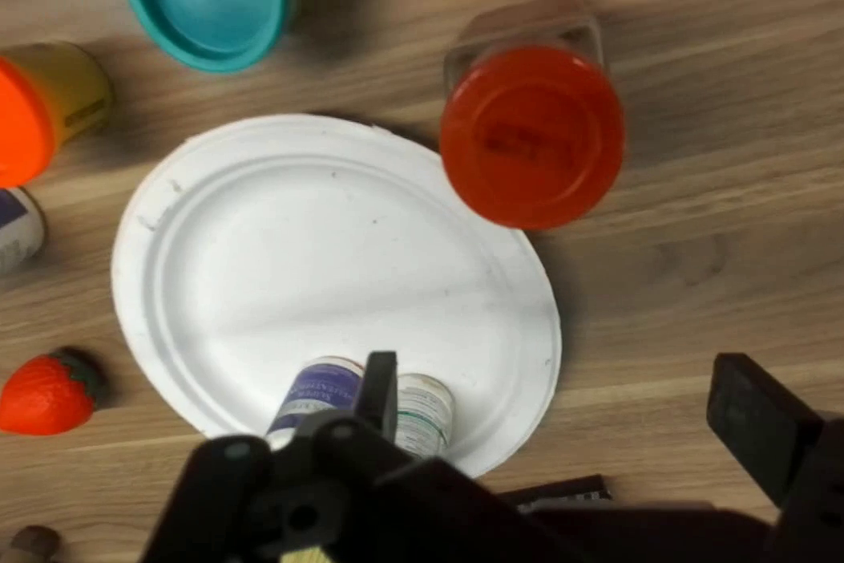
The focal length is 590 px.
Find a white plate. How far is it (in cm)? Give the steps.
Position in the image: (304, 250)
Edge pixels: (114, 254), (558, 320)
Apparent span = √((558 - 114)² + (320 - 254)²) = 449 px
True span ≈ 20.6 cm
Depth = focal length · true span / apparent span = 590 · 20.6 / 449 = 27.1 cm
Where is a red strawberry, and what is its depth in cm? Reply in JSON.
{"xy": [52, 390], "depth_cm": 31.1}
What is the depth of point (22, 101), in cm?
20.4
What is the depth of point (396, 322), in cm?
29.9
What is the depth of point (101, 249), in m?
0.30
